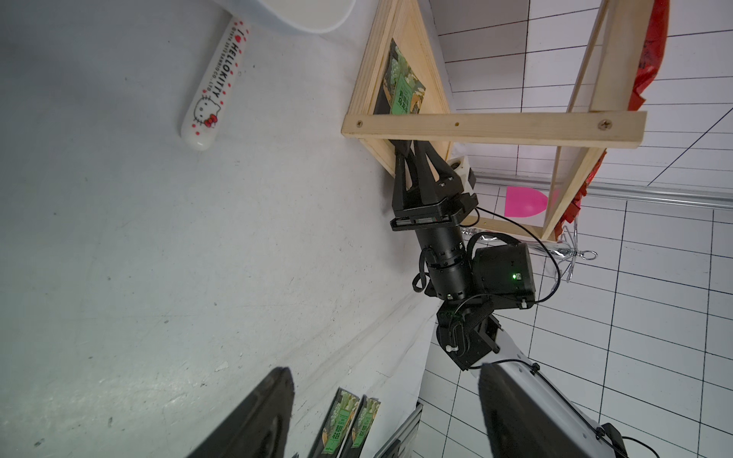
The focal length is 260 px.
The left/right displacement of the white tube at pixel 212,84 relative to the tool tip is 10 centimetres left.
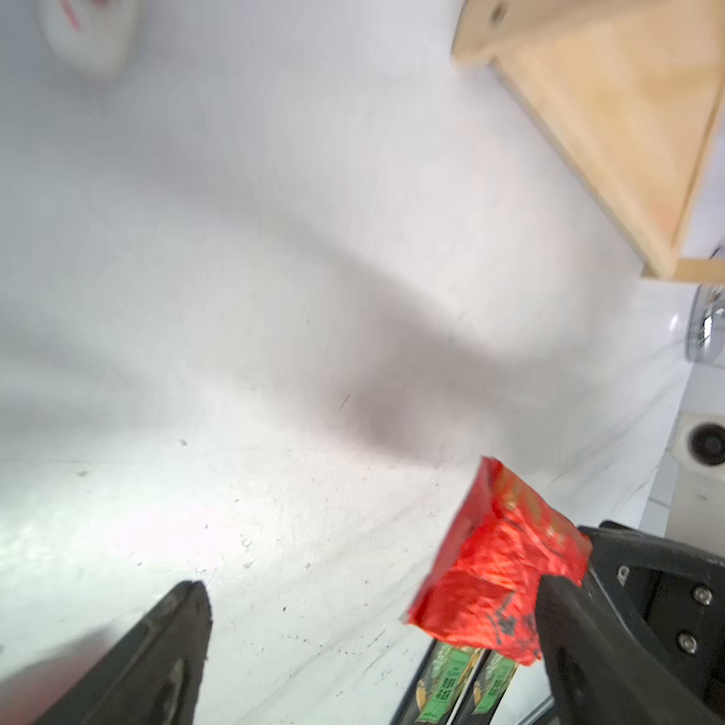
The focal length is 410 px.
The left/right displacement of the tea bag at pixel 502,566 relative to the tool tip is 5 centimetres right.
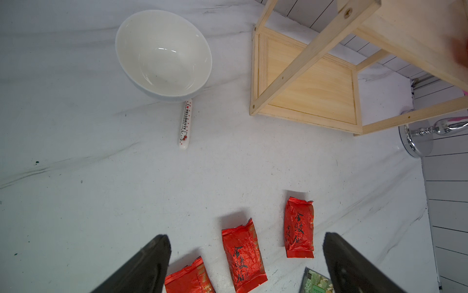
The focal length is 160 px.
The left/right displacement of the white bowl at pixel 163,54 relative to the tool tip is 13 centimetres left.
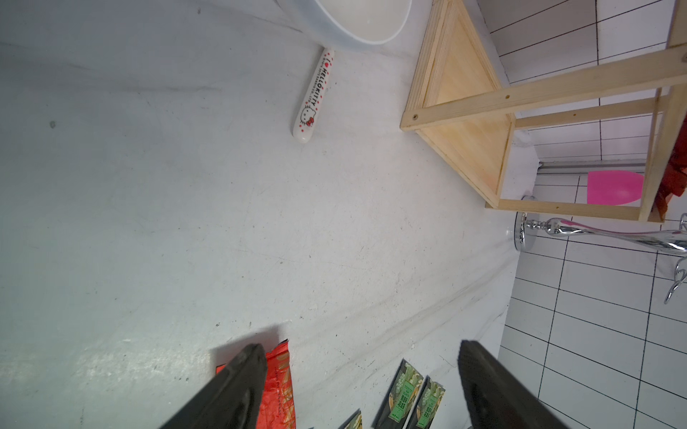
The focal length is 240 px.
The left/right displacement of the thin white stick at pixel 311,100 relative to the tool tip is 4 centimetres left.
